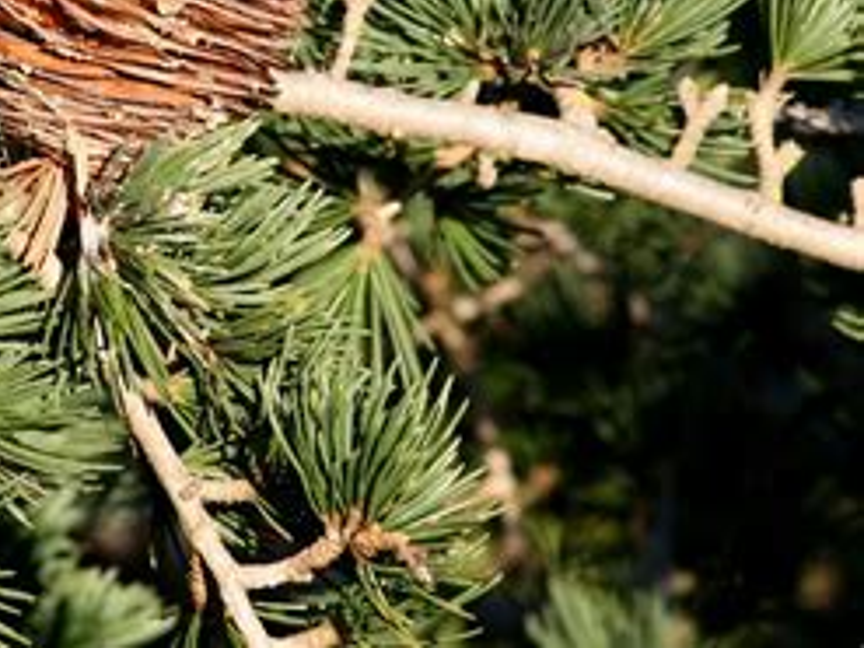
Q1. Work out how far the brown stem at (767, 138) is from the camera's viewpoint. In millimeters, please. Just the number.
A1. 696

Q2. How long is it, the brown stem at (767, 138)? In millimeters, please. Just the number.
A2. 25

